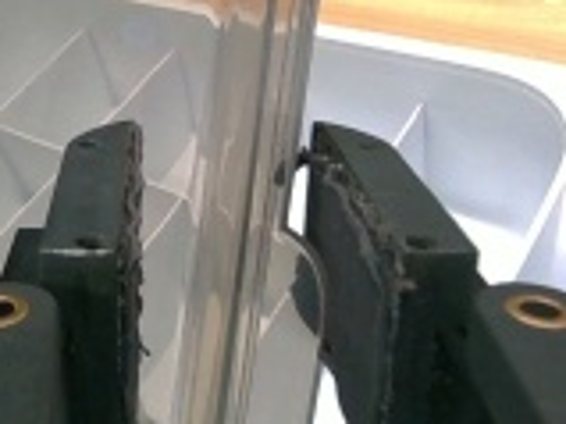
Based on this photo, what's the distance between the surface at (514,119) and the surface at (525,73)? Use meters. Tell me briefly.

Estimated: 0.118 meters.

Which is farther from the spot the photo was taken from, the surface at (396,8) or the surface at (514,119)? Tell me briefly.

The surface at (396,8) lies farther out.

camera to the surface at (542,55) distance pls
Use meters. Tell me briefly.

Looks like 0.418 meters.

i need the depth for the surface at (453,194)
Use meters. Tell me briefly.

Close to 0.324 meters.

